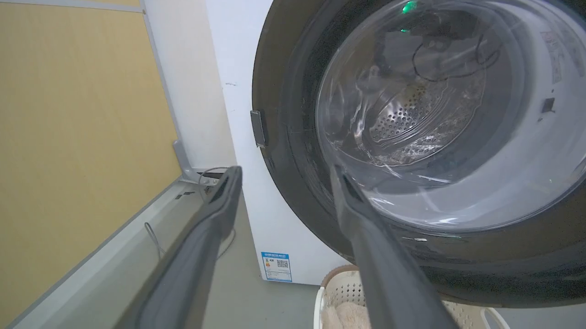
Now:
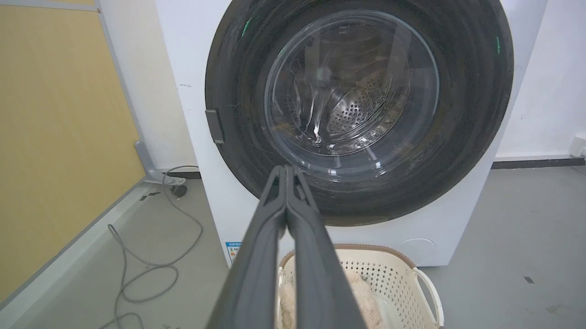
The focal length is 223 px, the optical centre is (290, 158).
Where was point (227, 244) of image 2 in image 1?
[263, 254]
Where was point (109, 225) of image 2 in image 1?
[145, 223]
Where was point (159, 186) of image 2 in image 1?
[194, 186]
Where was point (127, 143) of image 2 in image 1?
[166, 143]
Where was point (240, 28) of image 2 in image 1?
[294, 21]
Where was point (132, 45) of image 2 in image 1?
[174, 47]
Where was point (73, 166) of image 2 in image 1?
[116, 163]
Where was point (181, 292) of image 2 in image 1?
[212, 298]
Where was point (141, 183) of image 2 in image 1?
[177, 182]
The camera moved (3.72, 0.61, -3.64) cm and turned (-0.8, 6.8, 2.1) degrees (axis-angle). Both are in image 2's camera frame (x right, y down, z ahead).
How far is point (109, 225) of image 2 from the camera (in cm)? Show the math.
Same point in image 1: (145, 223)
Lens distortion: small
Without the rotation = (145, 223) rotated by (0.8, -6.8, -2.1) degrees = (108, 232)
Parallax in y = 232 − 225 = 7 px, too small to triangulate
Depth ≈ 85.3 cm
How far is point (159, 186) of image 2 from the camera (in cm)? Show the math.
Same point in image 1: (194, 186)
Lens distortion: small
Without the rotation = (194, 186) rotated by (0.8, -6.8, -2.1) degrees = (162, 189)
Parallax in x = 162 − 159 = 3 px, too small to triangulate
Depth ≈ 111.0 cm
